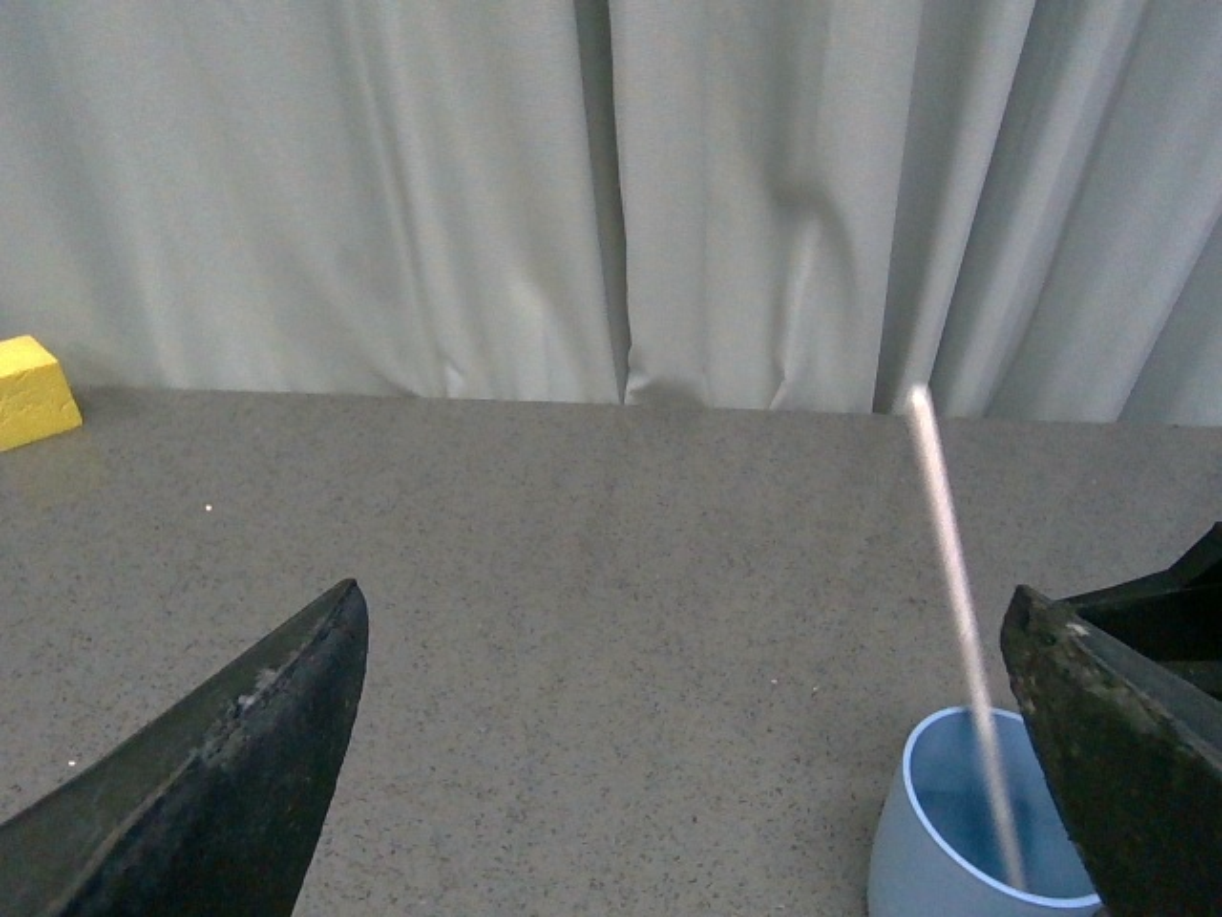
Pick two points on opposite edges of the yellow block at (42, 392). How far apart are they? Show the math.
True size: about 7.3 cm
Edge pixels: (42, 346), (42, 438)
Size in pixels = 438 - 346 = 92 px
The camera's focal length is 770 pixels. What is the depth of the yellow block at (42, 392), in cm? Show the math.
Distance from the camera = focal length * true size / size in pixels = 770 * 7.3 / 92 = 61.1 cm
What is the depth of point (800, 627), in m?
0.477
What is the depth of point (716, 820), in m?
0.373
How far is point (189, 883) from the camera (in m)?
0.065
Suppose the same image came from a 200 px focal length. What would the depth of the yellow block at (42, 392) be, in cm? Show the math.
Distance from the camera = focal length * true size / size in pixels = 200 * 7.3 / 92 = 15.9 cm
